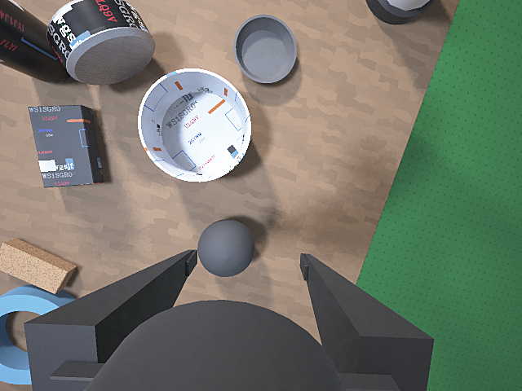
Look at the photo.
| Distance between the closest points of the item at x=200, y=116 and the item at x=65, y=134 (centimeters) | 6.9 |
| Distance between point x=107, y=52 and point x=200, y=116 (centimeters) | 10.3 |
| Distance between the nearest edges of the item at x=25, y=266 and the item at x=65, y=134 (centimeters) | 7.9 |
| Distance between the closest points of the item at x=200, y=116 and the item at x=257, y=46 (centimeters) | 3.1 |
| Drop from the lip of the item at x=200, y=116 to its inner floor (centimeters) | 5.9 |
